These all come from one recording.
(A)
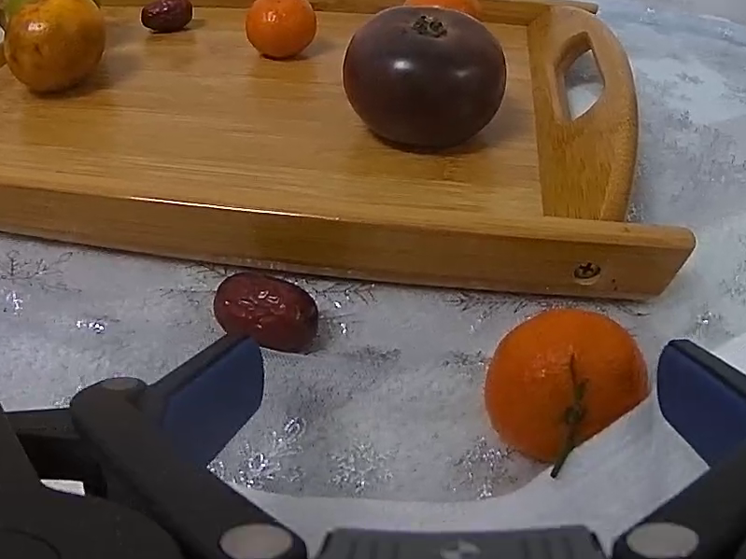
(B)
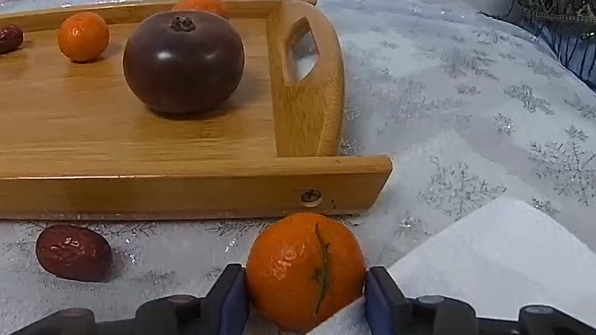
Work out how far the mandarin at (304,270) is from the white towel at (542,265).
Close to 4.2 inches.
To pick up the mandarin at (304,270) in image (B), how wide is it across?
My estimate is 1.4 inches.
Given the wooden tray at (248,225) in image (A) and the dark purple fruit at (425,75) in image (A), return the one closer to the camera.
That's the wooden tray.
